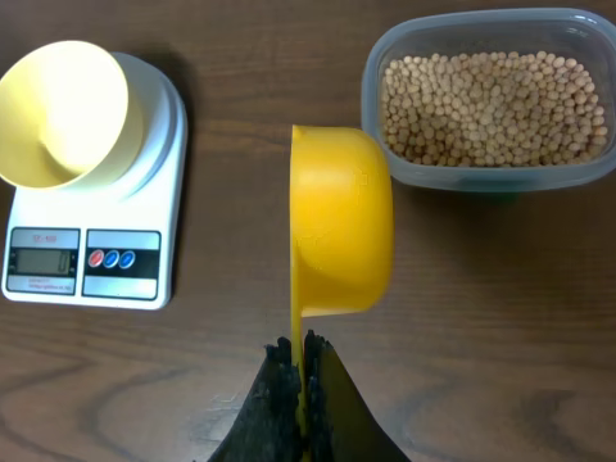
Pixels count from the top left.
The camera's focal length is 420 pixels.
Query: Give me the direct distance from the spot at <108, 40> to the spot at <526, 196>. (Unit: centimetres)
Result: 41.0 cm
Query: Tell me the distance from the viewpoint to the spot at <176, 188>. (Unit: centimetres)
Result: 33.7 cm
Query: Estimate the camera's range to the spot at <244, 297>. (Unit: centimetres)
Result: 32.9 cm
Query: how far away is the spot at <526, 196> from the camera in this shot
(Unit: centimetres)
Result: 31.9 cm
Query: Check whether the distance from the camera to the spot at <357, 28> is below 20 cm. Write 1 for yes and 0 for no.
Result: 0
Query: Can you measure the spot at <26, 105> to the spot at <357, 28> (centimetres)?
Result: 28.5 cm
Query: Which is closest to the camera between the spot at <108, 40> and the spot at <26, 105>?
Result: The spot at <26, 105>
